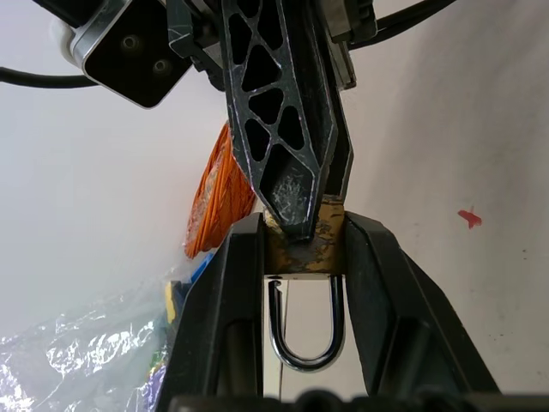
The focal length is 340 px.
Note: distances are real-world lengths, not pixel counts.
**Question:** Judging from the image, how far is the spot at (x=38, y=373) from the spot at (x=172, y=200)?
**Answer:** They're about 37.8 centimeters apart.

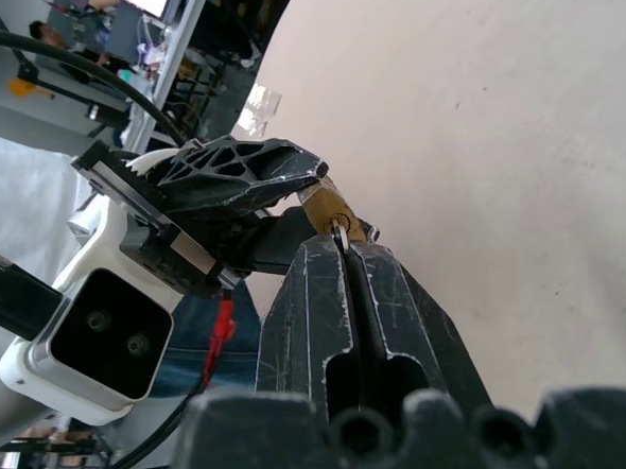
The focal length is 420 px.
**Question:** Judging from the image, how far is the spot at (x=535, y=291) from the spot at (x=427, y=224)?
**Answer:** They're about 7.2 centimeters apart.

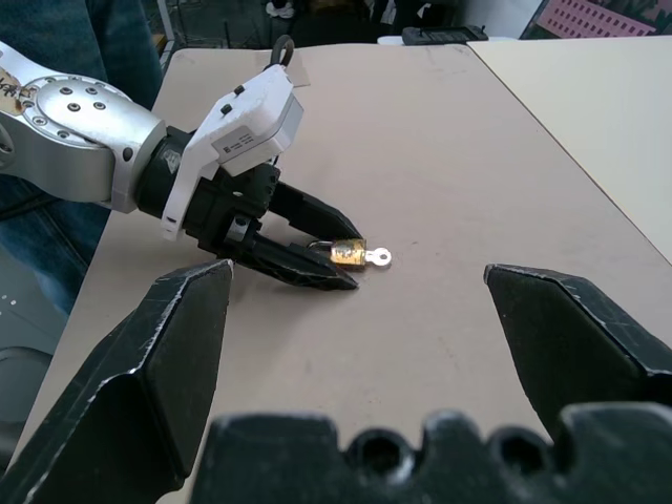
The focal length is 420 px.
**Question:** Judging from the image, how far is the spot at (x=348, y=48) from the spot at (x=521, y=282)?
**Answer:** They're about 55.8 centimeters apart.

